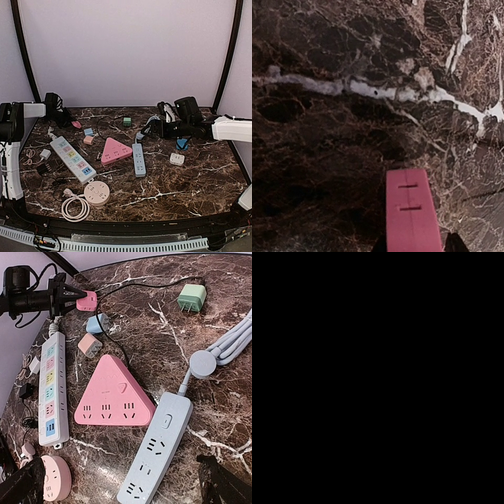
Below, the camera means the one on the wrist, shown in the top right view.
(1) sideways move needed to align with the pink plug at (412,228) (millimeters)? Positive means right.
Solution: -3
